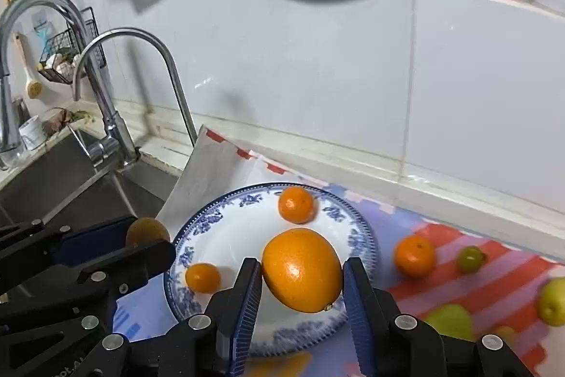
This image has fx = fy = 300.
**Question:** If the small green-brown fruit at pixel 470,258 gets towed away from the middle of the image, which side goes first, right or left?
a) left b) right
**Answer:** b

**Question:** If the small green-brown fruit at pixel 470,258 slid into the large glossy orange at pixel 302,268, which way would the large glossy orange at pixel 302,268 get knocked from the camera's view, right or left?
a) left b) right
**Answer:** a

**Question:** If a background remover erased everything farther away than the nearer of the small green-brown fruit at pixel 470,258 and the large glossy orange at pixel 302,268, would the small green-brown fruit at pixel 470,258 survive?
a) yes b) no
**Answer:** b

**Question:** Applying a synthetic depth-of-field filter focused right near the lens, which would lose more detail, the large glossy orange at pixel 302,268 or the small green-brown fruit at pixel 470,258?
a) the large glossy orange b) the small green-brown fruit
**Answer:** b

